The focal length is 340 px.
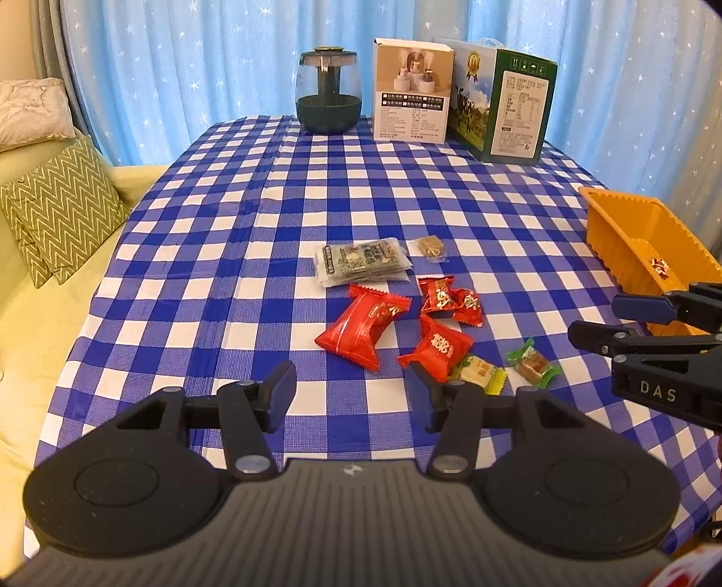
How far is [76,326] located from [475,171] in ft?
3.152

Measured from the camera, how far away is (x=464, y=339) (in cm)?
25.0

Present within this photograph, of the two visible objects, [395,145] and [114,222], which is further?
[114,222]

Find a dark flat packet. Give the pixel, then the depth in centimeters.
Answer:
[361, 261], 29.9 centimeters

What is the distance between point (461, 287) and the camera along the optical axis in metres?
0.305

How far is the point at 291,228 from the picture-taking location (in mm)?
367

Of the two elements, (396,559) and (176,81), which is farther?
(176,81)

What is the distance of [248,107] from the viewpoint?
34.15 inches

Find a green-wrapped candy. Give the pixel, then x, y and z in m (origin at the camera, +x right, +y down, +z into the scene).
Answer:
(532, 364), at (0.140, 0.061, 0.229)

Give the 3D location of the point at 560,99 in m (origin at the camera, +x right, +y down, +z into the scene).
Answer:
(0.574, -0.512, 0.687)

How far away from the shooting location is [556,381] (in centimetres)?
23.0

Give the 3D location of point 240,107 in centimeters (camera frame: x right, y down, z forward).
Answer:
(-33.5, -53.5, 87.3)

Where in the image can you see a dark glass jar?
[328, 96]

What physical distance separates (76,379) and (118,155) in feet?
4.002

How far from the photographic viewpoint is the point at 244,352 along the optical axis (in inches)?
9.82

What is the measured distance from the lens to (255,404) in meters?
0.090

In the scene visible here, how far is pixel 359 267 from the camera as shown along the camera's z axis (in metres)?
0.294

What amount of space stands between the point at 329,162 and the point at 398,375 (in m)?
0.360

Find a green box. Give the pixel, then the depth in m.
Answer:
(510,106), 0.445 m

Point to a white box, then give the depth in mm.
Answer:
(412, 93), 506 mm

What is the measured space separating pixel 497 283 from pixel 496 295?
17mm

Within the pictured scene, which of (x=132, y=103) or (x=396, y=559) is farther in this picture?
(x=132, y=103)

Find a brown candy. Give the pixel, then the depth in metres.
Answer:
[431, 245], 0.333 metres
